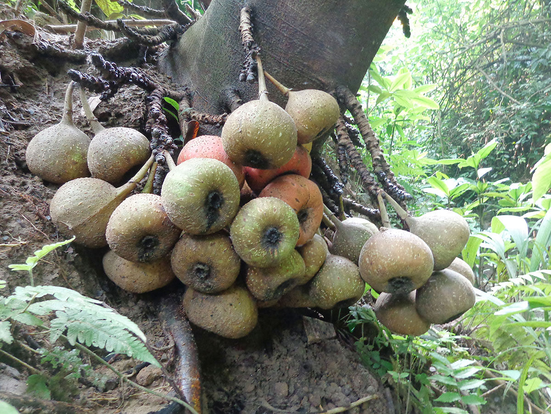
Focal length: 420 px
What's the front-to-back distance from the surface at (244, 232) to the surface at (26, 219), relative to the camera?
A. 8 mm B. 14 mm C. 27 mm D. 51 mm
D. 51 mm

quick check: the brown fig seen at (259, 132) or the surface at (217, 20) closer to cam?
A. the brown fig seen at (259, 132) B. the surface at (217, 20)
A. the brown fig seen at (259, 132)

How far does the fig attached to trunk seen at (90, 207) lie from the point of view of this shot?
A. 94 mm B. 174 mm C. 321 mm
C. 321 mm

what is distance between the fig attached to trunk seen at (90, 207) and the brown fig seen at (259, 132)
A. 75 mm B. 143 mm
B. 143 mm

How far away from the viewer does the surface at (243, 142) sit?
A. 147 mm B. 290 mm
B. 290 mm

